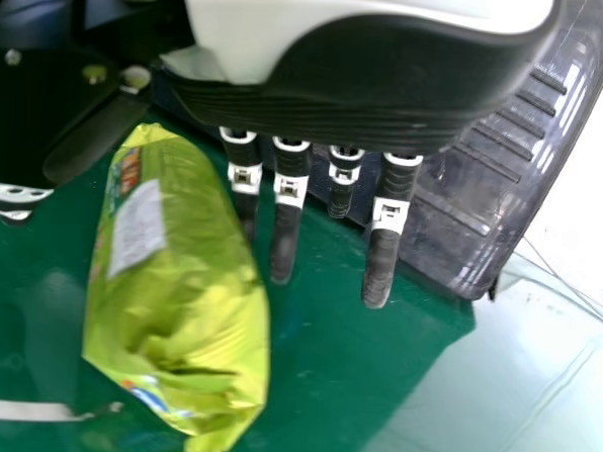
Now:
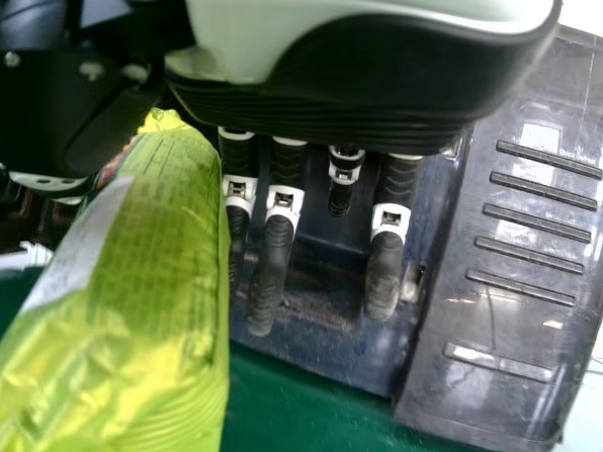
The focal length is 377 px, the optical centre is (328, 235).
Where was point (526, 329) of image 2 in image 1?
[476, 189]
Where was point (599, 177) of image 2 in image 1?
[562, 91]
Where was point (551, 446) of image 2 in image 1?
[481, 293]
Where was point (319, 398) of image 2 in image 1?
[314, 215]
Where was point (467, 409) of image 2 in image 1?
[419, 240]
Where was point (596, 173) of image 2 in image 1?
[561, 88]
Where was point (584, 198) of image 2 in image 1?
[545, 104]
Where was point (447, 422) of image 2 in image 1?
[403, 246]
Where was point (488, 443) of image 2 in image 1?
[430, 272]
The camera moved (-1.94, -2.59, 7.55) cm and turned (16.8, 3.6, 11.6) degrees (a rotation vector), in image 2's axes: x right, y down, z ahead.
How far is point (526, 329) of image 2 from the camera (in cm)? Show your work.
In image 1: (476, 189)
Lens distortion: too large to triangulate
Depth by eye ≈ 18.2 cm
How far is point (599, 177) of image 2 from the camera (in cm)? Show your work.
In image 1: (562, 91)
Lens distortion: too large to triangulate
Depth by eye ≈ 17.5 cm
